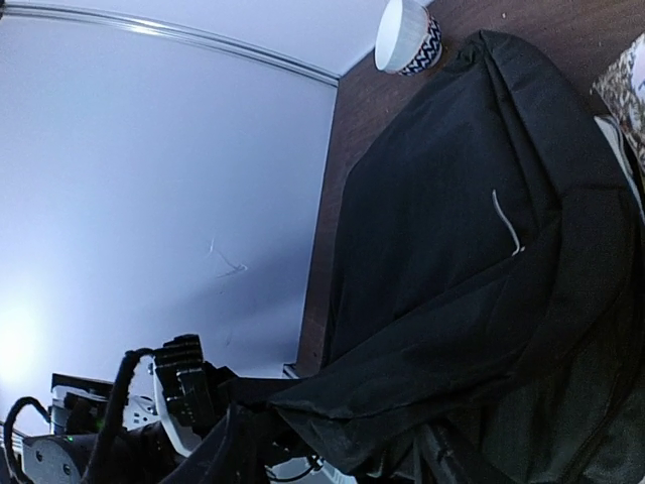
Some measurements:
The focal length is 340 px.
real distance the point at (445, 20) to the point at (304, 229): 53.5 centimeters
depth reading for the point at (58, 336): 54.2 centimeters
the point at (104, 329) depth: 59.1 centimeters
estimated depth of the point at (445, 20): 44.0 centimeters
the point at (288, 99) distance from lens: 78.9 centimeters
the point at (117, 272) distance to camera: 61.0 centimeters
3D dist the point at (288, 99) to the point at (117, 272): 56.2 centimeters
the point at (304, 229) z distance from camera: 79.5 centimeters
